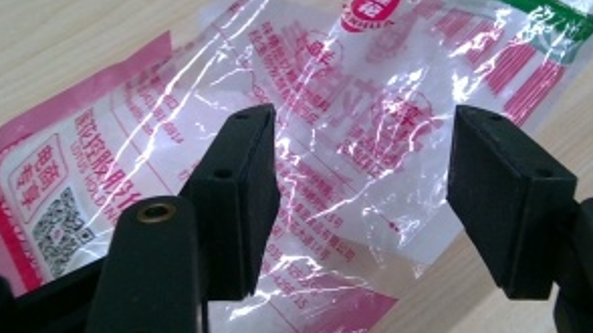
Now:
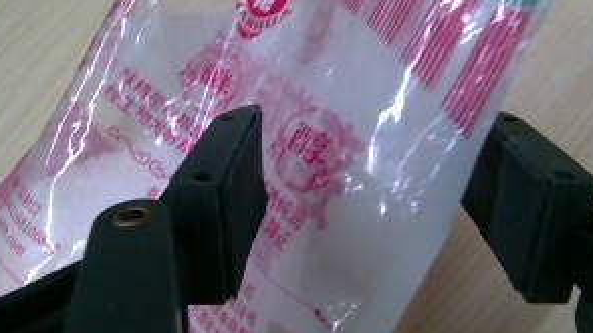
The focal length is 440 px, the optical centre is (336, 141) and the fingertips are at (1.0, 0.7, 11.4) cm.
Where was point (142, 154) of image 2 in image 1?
[259, 88]
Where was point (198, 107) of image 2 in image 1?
[303, 69]
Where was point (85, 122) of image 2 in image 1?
[229, 47]
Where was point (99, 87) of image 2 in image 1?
[243, 28]
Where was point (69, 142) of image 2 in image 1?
[212, 59]
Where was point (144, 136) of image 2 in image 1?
[264, 75]
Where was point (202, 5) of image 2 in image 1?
out of view
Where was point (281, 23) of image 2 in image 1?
[384, 28]
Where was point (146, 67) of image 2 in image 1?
[278, 27]
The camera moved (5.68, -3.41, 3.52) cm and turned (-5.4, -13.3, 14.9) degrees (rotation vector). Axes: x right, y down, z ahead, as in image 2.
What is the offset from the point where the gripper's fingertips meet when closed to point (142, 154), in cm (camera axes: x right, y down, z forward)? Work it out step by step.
In image 1: (259, 88)
Lens distortion: small
Corrected for the turn = (259, 88) rotated by (5.4, 13.3, -14.9) degrees = (344, 55)
Parallax in x = 344 − 142 = 202 px
Pixels from centre = 344 − 336 = 8 px
Depth = (focal length × move right − pixels from centre × move ahead) / parallax = (440 × 5.68 − 8 × 3.52) / 202 = (2499.2 − 28.16) / 202 = 2471.04 / 202 = 12.2 cm
Right of the camera = (x − centre x) × depth / focal length = (142 − 336) × 12.2 / 440 = -5.4 cm
Down from the camera = (y − centre y) × depth / focal length = (154 − 141) × 12.2 / 440 = 0.4 cm
From the fingertips = (right, down, depth) − fingertips = (-5.4, 0.4, 12.2) − (1.0, 0.7, 11.4) = (-6.4, -0.3, 0.8) cm
Would the fingertips close on that exact spot? no
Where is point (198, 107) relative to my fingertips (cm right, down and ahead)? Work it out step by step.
In image 1: (303, 69)
Lens distortion: small
Corrected for the turn = (303, 69) rotated by (5.4, 13.3, -14.9) degrees = (382, 23)
Parallax in x = 382 − 198 = 184 px
Pixels from centre = 382 − 336 = 46 px
Depth = (focal length × move right − pixels from centre × move ahead) / parallax = (440 × 5.68 − 46 × 3.52) / 184 = (2499.2 − 161.92) / 184 = 2337.28 / 184 = 12.7 cm
Right of the camera = (x − centre x) × depth / focal length = (198 − 336) × 12.7 / 440 = -4.0 cm
Down from the camera = (y − centre y) × depth / focal length = (107 − 141) × 12.7 / 440 = -1.0 cm
From the fingertips = (right, down, depth) − fingertips = (-4.0, -1.0, 12.7) − (1.0, 0.7, 11.4) = (-5.0, -1.7, 1.3) cm
Would the fingertips close on that exact spot? no
